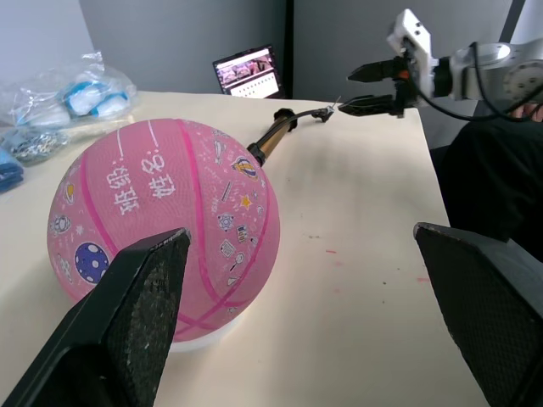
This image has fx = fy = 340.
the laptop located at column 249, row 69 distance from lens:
1.127 m
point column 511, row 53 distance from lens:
0.368 m
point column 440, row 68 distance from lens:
0.408 m
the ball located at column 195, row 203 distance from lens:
0.195 m
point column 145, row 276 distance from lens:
0.069 m
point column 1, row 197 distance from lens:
0.459 m
